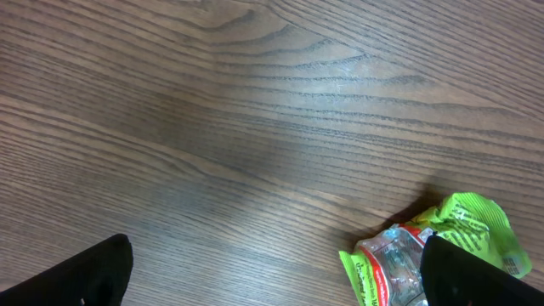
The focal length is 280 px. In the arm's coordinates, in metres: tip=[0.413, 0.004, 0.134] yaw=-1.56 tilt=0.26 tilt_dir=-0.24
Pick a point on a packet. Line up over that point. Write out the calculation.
Packet: pixel (469, 220)
Where the gripper would land: (261, 159)
Gap right in the image ≈ 0.162 m
Gap up in the image ≈ -0.041 m
Image right, in the arm's axes = (cos(yaw), sin(yaw)) = (cos(-1.56), sin(-1.56)) = (0.011, -1.000)
Image up, in the arm's axes = (-sin(yaw), cos(yaw)) = (1.000, 0.011)
Move = gap right × image right + gap up × image up = 0.162 × (0.011, -1.000) + (-0.041) × (1.000, 0.011) = (-0.039, -0.162) m
New position = tip + move = (0.413, 0.004) + (-0.039, -0.162) = (0.374, -0.158) m
Length of the move = √((-0.039)² + (-0.162)²) = 0.167 m
Already lined up (within 0.02 m)? 0.167 ≥ 0.02, so no
